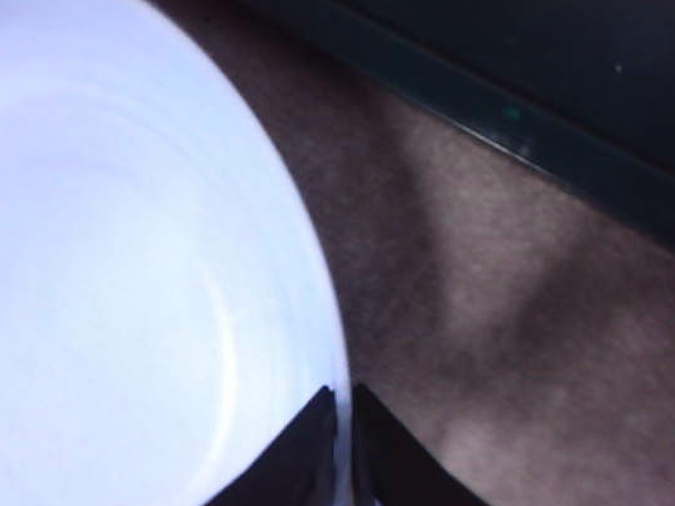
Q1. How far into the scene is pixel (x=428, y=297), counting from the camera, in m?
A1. 0.132 metres

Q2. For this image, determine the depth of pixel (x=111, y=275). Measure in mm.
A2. 159 millimetres

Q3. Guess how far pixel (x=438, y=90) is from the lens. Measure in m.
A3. 0.124 metres

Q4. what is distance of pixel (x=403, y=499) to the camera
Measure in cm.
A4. 7.6 centimetres

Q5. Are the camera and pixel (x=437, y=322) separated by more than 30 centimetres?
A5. No

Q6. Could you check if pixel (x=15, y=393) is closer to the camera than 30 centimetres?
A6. Yes

